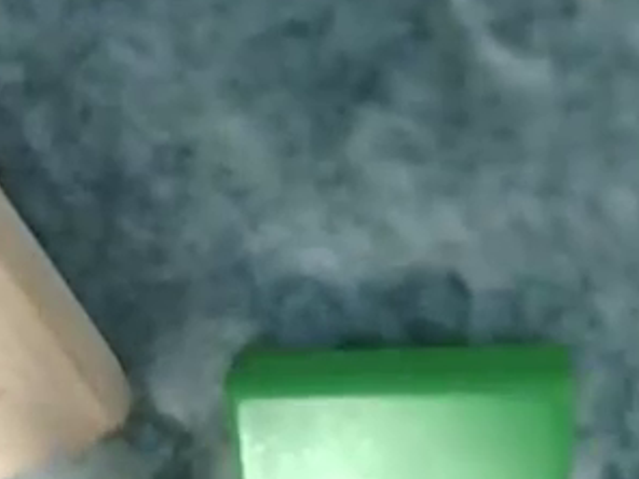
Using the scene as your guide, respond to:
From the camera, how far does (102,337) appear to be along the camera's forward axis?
10.7 centimetres

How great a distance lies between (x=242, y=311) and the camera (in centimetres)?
10.6

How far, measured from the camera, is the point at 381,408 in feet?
0.323

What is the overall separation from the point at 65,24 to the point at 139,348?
0.035 meters

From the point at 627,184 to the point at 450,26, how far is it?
0.078 ft

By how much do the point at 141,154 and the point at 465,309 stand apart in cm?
3.8

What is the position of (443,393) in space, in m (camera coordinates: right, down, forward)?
(0.013, 0.016, 0.098)

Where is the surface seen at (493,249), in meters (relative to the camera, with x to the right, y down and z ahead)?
(0.018, 0.001, 0.102)

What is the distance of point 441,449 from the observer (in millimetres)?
100

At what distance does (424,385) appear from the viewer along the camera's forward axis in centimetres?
9.8

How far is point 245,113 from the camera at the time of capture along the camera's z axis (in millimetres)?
98

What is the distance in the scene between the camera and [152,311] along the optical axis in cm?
10.6

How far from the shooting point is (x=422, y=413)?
0.099 meters

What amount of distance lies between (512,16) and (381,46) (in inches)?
0.48

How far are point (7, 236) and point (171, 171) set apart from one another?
0.018 metres

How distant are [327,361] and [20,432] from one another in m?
0.034

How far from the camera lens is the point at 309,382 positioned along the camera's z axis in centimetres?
9.9

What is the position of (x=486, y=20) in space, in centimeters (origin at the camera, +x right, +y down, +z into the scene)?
(1.5, -2.0, 9.4)
